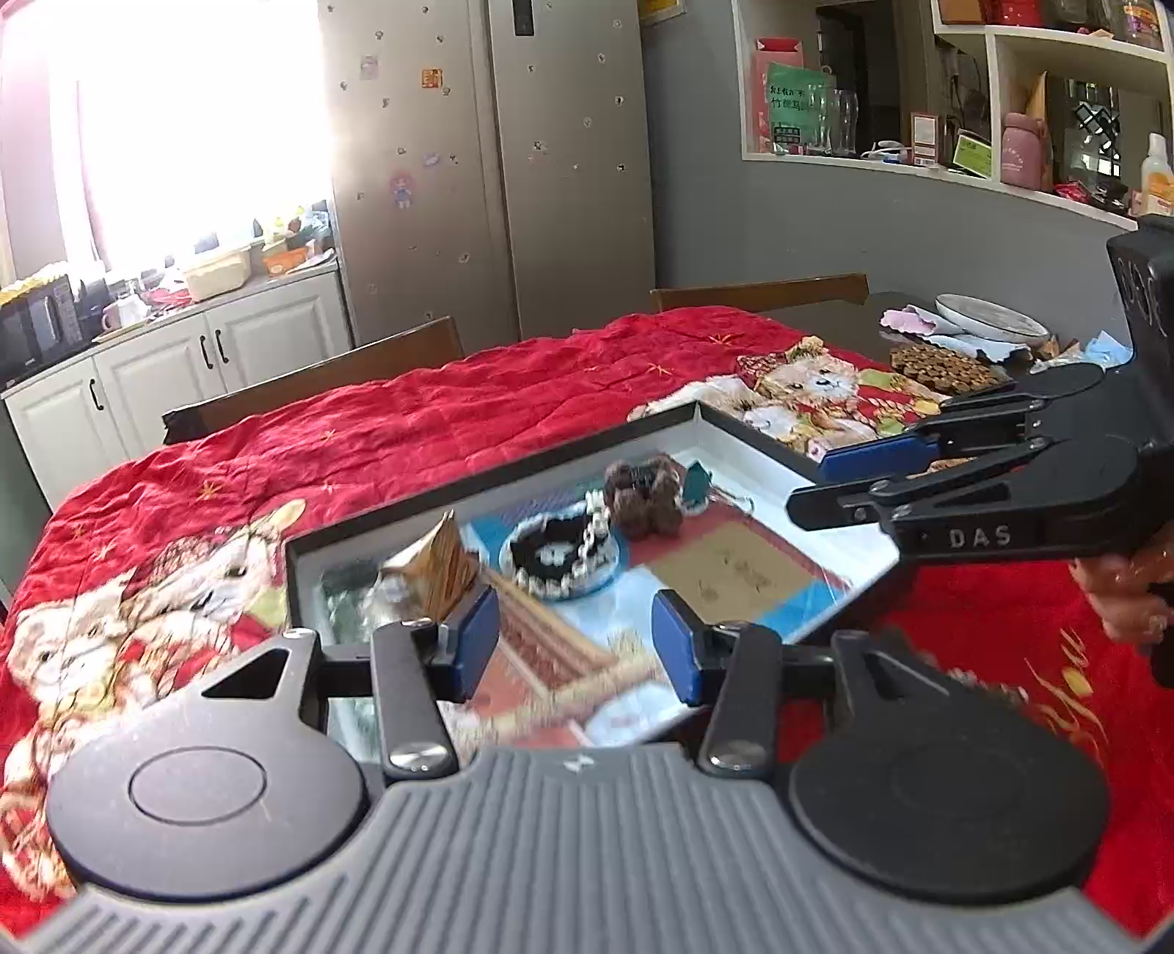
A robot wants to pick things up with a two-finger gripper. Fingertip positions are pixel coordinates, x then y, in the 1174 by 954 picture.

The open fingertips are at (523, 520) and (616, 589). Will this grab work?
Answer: Yes

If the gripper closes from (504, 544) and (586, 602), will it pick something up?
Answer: Yes

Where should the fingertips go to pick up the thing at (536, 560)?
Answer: [[502, 545], [622, 563]]

